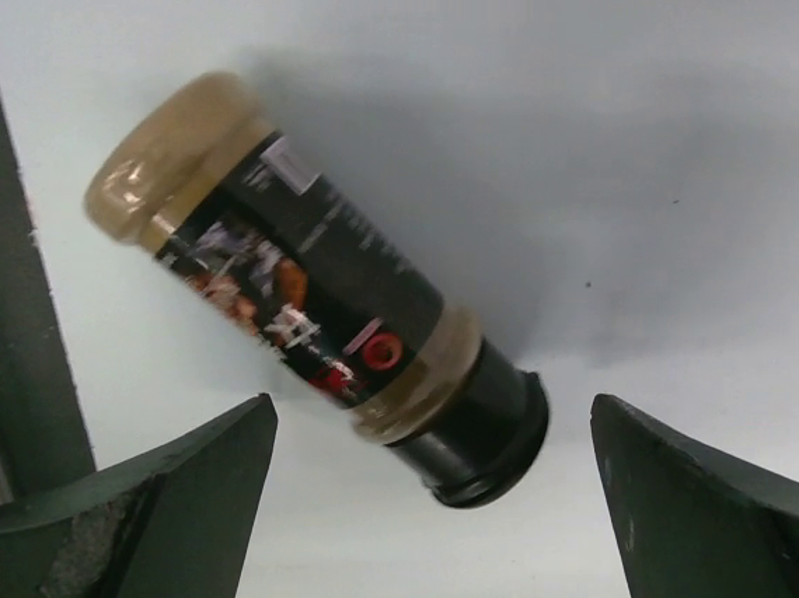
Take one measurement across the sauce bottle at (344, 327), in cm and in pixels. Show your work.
Real size ≈ 11.4 cm
Opposite edges: (140, 124), (507, 490)
Apparent size = √((507 − 140)² + (490 − 124)²) = 518 px
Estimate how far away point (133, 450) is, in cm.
16.7
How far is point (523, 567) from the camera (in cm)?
20.1
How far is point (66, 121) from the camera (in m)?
0.13
